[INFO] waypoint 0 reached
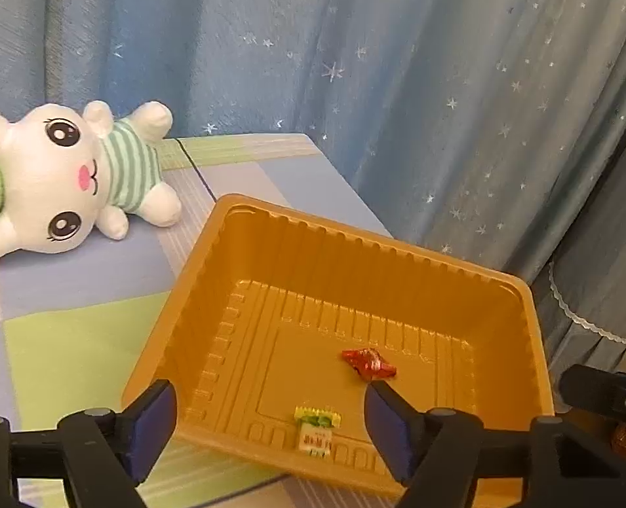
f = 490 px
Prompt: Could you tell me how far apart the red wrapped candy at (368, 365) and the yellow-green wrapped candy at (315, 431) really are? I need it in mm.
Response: 73mm.

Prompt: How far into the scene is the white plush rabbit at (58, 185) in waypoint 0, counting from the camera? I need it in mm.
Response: 337mm.

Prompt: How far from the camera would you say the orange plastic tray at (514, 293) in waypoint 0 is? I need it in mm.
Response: 393mm.

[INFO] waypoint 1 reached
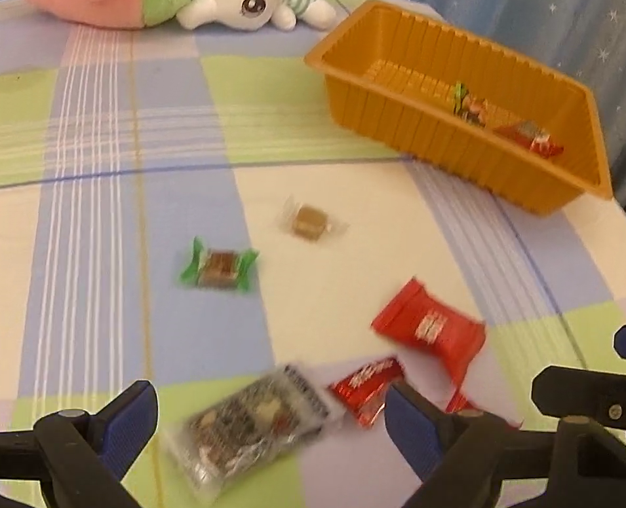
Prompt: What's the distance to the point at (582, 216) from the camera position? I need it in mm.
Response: 427mm.

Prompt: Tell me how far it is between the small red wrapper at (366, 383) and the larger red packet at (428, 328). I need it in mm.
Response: 52mm.

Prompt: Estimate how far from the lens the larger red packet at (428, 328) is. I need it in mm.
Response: 282mm.

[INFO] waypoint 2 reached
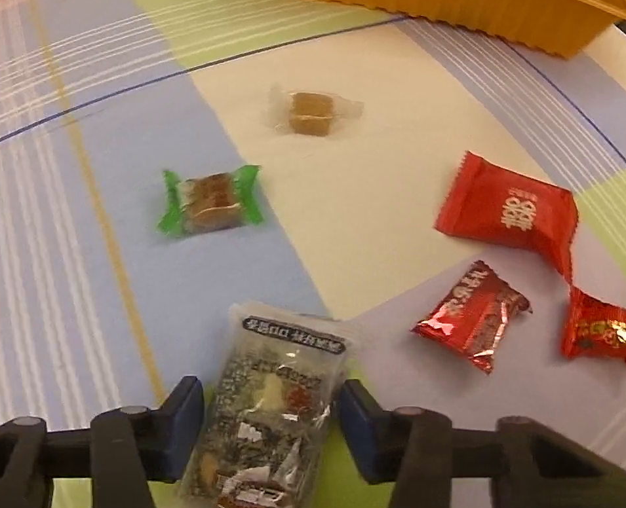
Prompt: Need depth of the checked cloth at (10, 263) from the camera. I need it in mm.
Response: 189mm.

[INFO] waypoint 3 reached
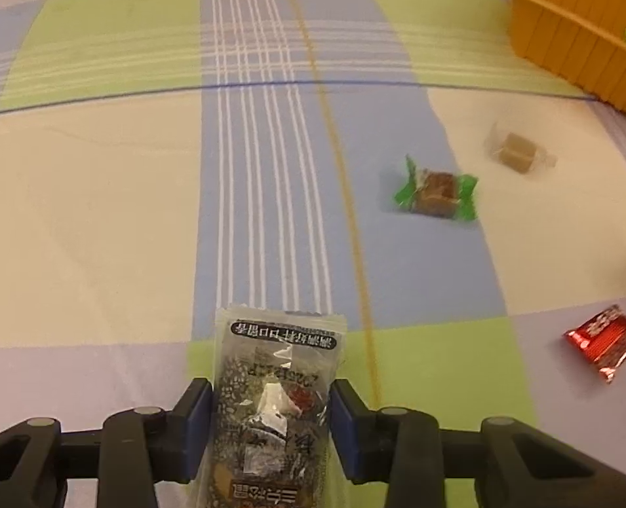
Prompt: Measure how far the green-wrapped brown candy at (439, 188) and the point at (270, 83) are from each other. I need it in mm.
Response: 134mm.

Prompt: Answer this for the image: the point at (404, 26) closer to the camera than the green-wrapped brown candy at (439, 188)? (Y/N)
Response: N.

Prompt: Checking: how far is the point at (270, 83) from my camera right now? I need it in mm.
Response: 306mm.

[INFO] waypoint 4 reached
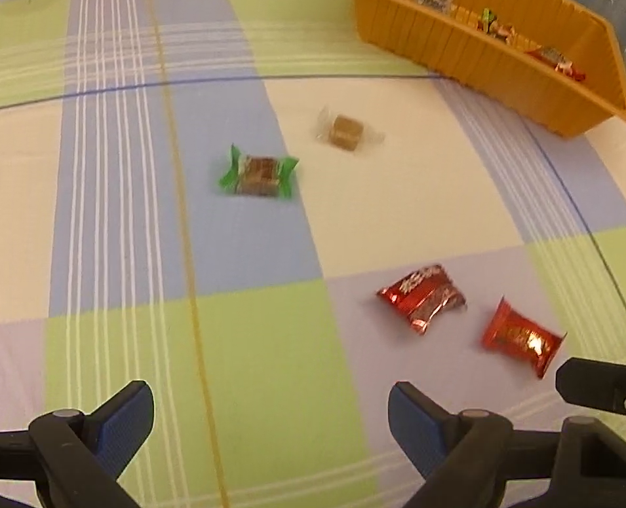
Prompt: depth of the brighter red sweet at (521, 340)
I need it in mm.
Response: 254mm.

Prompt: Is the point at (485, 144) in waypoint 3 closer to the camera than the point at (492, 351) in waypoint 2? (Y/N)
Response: N.

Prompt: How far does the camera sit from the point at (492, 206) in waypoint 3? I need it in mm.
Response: 263mm.

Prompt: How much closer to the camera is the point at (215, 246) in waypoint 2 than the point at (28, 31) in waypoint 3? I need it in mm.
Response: 135mm.

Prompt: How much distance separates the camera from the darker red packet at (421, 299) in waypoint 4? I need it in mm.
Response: 258mm.

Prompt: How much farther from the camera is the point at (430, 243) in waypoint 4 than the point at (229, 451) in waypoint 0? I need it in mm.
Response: 65mm.

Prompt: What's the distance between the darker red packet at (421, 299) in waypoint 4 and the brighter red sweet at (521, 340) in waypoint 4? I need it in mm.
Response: 63mm.

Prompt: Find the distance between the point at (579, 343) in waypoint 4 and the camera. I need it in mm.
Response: 279mm.

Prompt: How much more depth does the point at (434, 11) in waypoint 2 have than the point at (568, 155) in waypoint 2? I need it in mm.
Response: 45mm.

